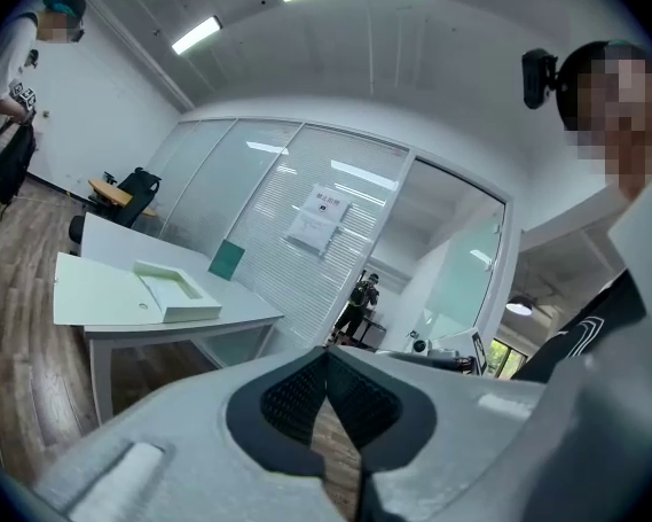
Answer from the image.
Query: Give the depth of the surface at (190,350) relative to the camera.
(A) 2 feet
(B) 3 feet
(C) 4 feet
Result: C
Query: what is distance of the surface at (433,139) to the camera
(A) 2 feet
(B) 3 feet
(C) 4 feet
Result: C
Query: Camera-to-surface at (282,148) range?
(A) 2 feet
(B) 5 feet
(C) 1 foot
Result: B
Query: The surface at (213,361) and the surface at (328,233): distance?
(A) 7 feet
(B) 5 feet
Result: B
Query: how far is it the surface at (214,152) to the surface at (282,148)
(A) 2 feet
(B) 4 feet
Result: B
